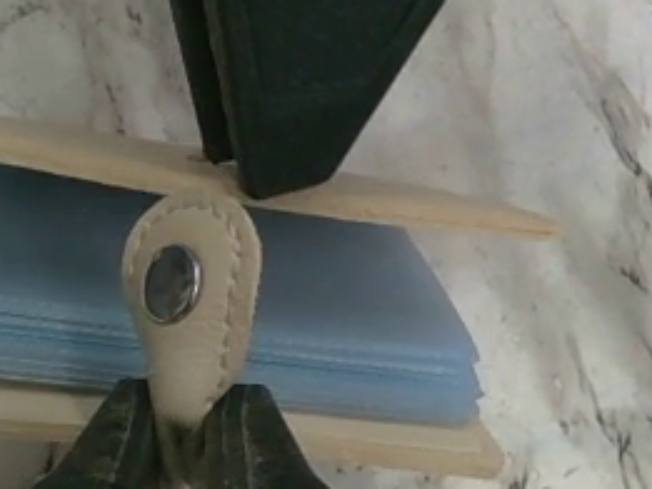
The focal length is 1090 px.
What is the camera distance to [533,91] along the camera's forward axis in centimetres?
27.3

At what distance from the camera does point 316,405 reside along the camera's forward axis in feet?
0.530

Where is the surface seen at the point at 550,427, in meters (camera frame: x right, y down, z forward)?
(0.048, 0.040, 0.236)

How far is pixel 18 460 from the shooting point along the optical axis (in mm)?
194

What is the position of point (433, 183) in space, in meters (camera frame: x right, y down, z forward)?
(0.024, -0.014, 0.251)

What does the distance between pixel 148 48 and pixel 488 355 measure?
101mm

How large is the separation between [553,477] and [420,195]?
0.088 meters

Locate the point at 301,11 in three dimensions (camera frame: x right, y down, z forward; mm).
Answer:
(-3, -29, 137)

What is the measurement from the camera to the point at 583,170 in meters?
0.268

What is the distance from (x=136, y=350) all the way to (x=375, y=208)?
1.63 inches

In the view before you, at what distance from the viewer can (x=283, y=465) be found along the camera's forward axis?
0.108m

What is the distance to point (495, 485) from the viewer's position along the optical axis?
22.6 cm

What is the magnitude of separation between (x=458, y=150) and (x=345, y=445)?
114mm

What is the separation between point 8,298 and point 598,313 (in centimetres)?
15.0

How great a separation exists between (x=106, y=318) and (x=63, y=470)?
48 mm

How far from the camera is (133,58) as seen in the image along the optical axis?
9.35 inches

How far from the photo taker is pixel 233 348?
0.138m

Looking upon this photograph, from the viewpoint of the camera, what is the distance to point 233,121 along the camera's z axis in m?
0.142
